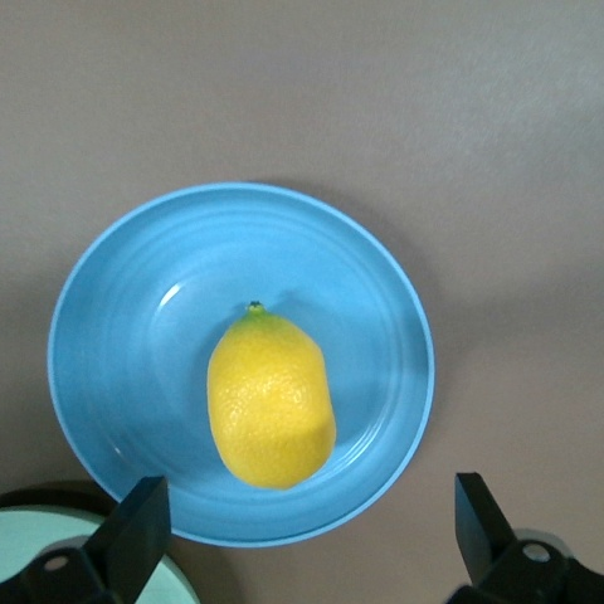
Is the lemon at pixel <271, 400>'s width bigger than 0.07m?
No
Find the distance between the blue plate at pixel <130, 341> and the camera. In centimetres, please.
25.3cm
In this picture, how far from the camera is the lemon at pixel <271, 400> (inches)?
8.4in
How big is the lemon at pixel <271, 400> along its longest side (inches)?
3.5in
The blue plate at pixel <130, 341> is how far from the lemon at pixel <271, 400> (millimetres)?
92mm
